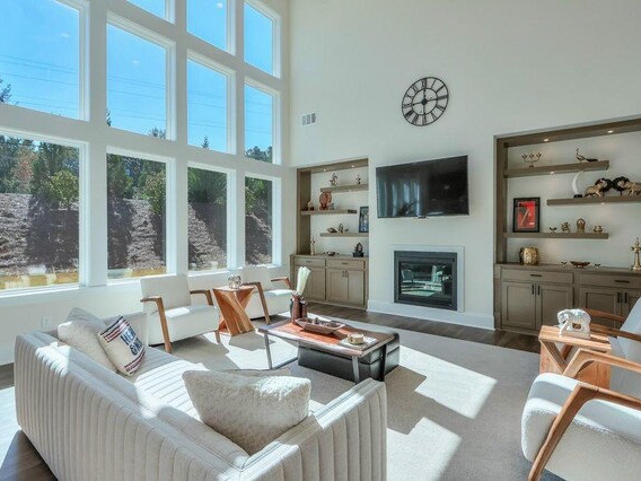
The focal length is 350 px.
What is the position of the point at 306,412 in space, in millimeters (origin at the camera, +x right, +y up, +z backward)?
(-51, -630, -1294)

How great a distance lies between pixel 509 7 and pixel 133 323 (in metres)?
6.02

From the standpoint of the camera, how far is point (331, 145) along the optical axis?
6640 millimetres

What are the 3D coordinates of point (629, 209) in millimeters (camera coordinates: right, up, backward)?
(3930, 394, -4491)

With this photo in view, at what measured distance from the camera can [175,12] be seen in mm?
5316

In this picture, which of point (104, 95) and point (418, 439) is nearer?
point (418, 439)

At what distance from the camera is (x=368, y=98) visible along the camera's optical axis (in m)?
6.20

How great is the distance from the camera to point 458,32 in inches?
208

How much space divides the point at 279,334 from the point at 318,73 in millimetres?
5471

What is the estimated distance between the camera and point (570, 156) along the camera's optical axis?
15.9 ft

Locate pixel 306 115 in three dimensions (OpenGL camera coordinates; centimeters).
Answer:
(-28, 247, -702)

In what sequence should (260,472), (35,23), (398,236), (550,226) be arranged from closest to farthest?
1. (260,472)
2. (35,23)
3. (550,226)
4. (398,236)

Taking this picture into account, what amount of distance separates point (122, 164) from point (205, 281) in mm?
2055

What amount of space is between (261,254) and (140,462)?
5704 millimetres

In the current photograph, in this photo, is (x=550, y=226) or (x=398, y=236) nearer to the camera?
(x=550, y=226)

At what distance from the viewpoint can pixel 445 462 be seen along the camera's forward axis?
212 cm

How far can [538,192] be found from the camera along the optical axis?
5060 millimetres

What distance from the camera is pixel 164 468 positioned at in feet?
3.65

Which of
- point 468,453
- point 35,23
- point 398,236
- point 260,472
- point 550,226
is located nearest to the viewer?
point 260,472

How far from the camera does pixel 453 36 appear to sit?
534cm

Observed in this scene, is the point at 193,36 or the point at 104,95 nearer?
the point at 104,95

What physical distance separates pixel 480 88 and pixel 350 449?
5307mm

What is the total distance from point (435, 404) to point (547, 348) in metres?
0.97
